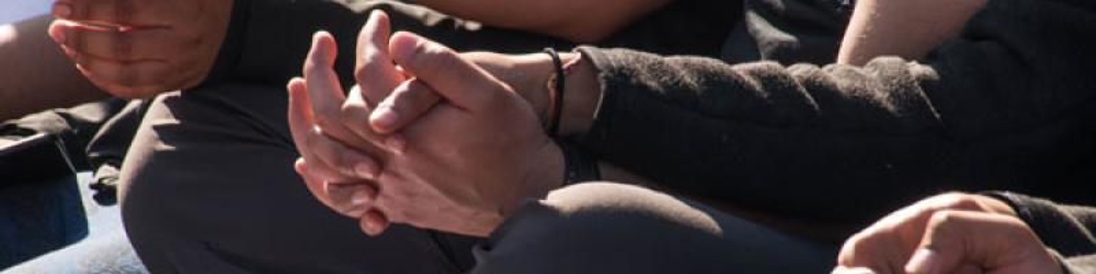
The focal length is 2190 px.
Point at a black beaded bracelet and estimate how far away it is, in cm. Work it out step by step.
Location: (558, 88)
Edge pixels: (555, 50), (555, 134)
Size in the image = 134 − 50 = 84 px
Physical size ≈ 5.5 cm
Distance from the camera = focal length × physical size / size in the image = 2190 × 5.5 / 84 = 143.4 cm
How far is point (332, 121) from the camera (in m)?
1.411
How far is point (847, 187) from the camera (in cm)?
142.1
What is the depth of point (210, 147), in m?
1.652
